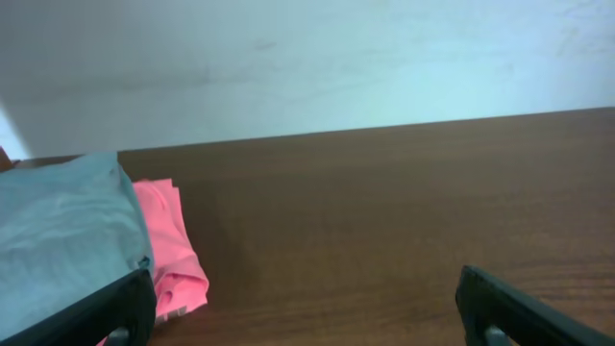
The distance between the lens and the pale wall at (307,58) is 56.6 cm.
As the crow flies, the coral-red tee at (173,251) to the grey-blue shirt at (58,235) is 9.1 cm.
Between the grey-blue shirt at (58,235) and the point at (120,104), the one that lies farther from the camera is the point at (120,104).
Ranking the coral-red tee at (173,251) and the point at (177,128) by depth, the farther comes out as the point at (177,128).
